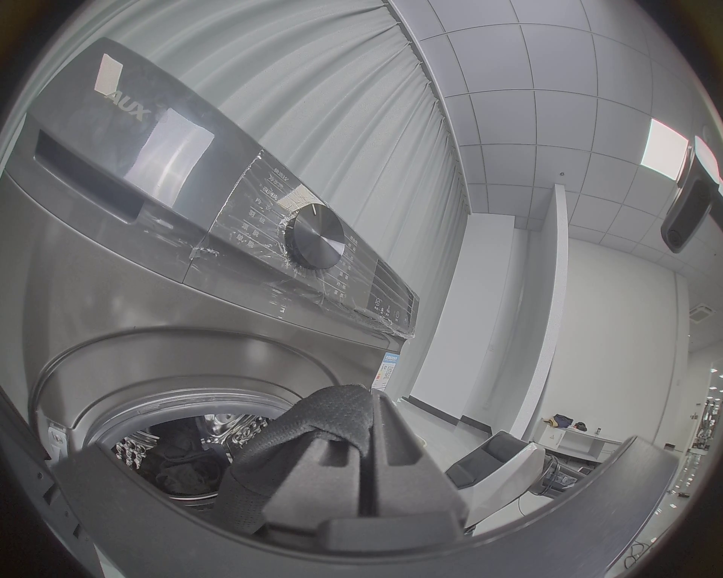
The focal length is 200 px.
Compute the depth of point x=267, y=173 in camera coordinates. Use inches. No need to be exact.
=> 5 inches
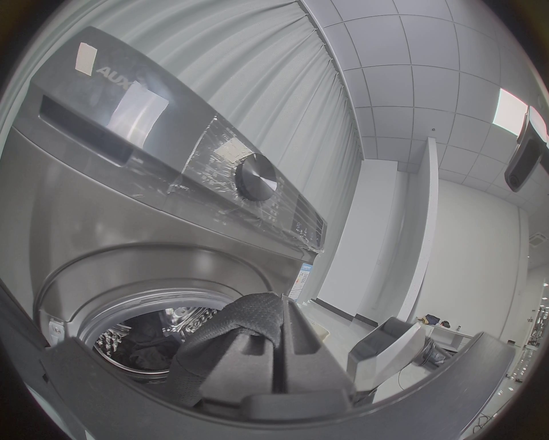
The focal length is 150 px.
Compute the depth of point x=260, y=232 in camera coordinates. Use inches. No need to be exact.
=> 9 inches
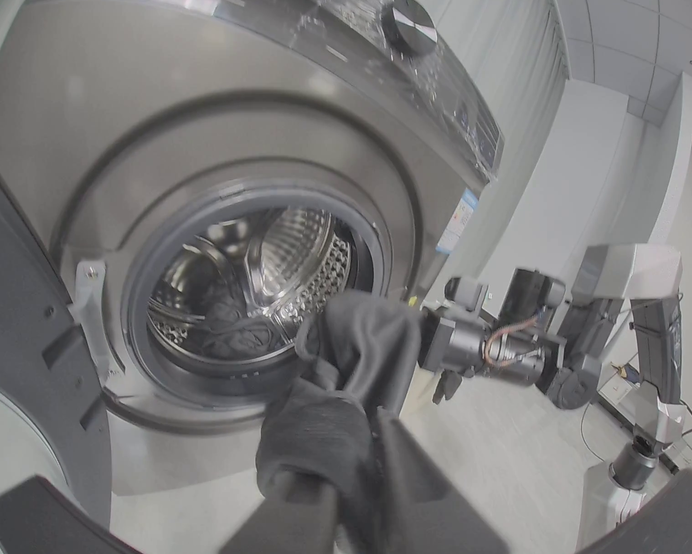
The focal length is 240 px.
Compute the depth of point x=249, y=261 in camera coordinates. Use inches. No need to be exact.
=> 20 inches
